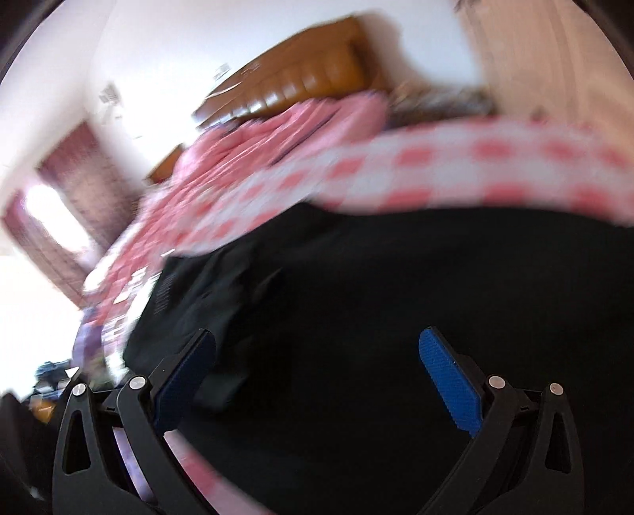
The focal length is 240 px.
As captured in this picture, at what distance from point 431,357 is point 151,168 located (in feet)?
12.81

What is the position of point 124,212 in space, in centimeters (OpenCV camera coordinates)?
(-325.0, -83.9, 308.8)

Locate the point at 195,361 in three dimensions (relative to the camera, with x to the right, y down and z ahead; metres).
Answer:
(-0.048, 0.038, 0.081)

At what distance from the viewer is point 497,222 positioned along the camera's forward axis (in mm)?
139

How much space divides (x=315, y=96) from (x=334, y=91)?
140 millimetres

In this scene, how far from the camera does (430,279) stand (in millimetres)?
146

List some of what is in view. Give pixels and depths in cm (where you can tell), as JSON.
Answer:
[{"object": "pants", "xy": [396, 297], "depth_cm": 15.1}, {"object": "rumpled pink duvet", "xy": [277, 135], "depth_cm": 98.4}, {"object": "bright window", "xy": [60, 206]}, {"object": "brown wooden headboard", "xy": [301, 83], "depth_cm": 126.6}]

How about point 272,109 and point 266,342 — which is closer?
point 266,342

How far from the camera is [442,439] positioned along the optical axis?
0.09m

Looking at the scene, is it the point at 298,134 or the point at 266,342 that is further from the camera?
the point at 298,134

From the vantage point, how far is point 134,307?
0.43 metres

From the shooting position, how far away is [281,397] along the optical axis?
145mm

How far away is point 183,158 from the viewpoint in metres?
1.51

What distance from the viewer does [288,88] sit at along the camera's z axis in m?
1.32

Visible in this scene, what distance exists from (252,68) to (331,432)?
1.97 m

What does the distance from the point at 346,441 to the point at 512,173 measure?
11.12 inches

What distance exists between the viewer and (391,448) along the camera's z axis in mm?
94

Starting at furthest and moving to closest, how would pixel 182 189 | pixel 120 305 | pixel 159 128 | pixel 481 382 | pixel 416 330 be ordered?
1. pixel 159 128
2. pixel 182 189
3. pixel 120 305
4. pixel 416 330
5. pixel 481 382
